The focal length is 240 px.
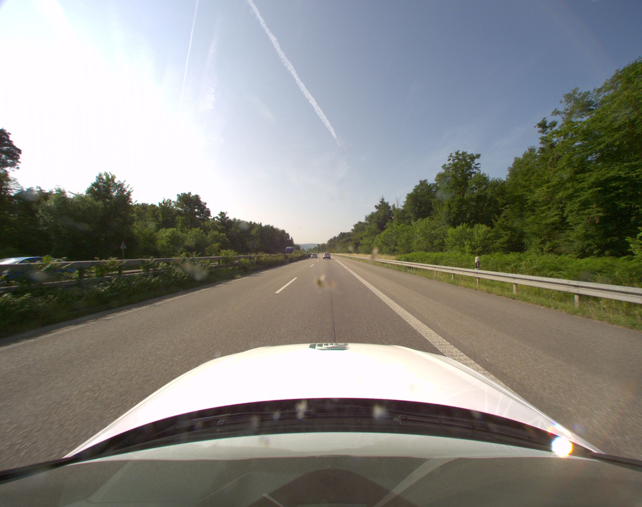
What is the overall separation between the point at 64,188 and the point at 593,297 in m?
46.2

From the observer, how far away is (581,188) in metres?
17.6

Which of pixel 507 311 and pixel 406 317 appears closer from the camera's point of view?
pixel 406 317

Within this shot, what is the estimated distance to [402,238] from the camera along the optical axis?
4278 cm

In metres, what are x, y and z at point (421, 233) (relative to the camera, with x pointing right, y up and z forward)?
(12.61, 2.42, 31.70)

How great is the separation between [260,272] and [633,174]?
86.8 ft

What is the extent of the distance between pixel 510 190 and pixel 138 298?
4875 cm

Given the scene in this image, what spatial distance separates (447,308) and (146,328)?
7.19m

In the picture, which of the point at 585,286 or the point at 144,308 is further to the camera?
the point at 144,308

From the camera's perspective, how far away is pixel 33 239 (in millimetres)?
28811

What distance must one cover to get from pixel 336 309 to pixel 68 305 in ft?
22.4

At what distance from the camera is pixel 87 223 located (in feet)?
104

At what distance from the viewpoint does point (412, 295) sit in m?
8.36

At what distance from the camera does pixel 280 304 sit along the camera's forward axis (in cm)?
720

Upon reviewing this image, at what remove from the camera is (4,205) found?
29948mm

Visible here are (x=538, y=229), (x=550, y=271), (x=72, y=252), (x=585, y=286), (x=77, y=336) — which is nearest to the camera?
(x=77, y=336)

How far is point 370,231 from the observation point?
71067 millimetres

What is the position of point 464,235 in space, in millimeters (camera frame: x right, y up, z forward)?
(15483, 1817, 26829)

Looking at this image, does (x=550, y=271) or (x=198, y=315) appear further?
(x=550, y=271)

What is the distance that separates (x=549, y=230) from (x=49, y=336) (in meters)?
38.6

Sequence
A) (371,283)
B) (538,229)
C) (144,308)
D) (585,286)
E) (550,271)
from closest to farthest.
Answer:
(585,286) < (144,308) < (550,271) < (371,283) < (538,229)

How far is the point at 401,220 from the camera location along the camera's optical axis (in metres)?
62.2

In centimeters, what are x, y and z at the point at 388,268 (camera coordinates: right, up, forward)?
(596, -155, 2262)
